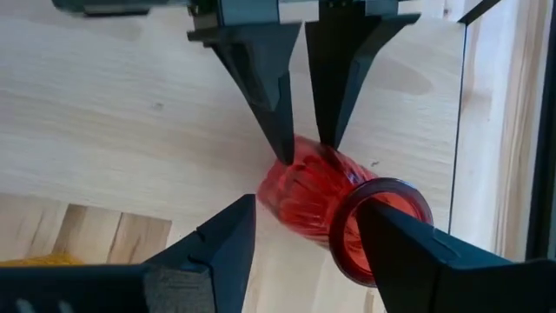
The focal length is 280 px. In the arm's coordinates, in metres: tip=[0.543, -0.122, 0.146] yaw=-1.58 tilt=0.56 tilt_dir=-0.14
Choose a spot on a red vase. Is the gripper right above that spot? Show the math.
Red vase: pixel (314, 191)
Spot straight below the gripper: (298, 207)
Gap right in the picture ≈ 0.007 m
Gap up in the picture ≈ 0.007 m
Picture right, in the arm's axes = (cos(yaw), sin(yaw)) = (cos(-1.58), sin(-1.58)) = (-0.009, -1.000)
Picture up, in the arm's axes = (-sin(yaw), cos(yaw)) = (1.000, -0.009)
Move = gap right · picture right + gap up · picture up = 0.007 · (-0.009, -1.000) + 0.007 · (1.000, -0.009) = (0.007, -0.007) m
Goal = tip + move = (0.543, -0.122) + (0.007, -0.007) = (0.550, -0.129) m
Distance to move = √(0.007² + (-0.007)²) = 0.010 m
Lined up (within 0.02 m)? 0.010 < 0.02, so yes
